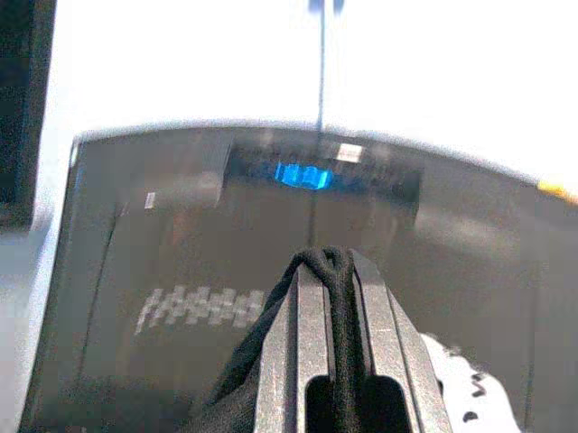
(1) which is deeper the black garment near <330, 271> or the surface at <260, 365>
Tell me briefly.
Solution: the black garment near <330, 271>
(2) which is deeper the surface at <512, 368> or the surface at <32, 407>
Tell me briefly.
Solution: the surface at <32, 407>
(3) What's the spatial distance between the black garment near <330, 271> and the surface at <260, 365>? Roughly is fine. Tell me briefly.
Solution: Roughly 1 inch in a straight line.
(4) At what distance from the camera does the surface at <24, 419> appear? Roughly is fine. Tell me briefly.
Solution: Somewhere near 11 inches.
(5) Has the surface at <185, 189> got more than 7 inches of space between it and the camera?
Solution: Yes.
(6) What's the distance from my viewpoint to the surface at <299, 160>? Roughly is fine. Tell me briefly.
Solution: Maybe 11 inches.
(7) Judging from the image, how far is the surface at <117, 316> from the surface at <24, 419>? Roughly is fine. Tell me briefly.
Solution: The distance is about 4 inches.
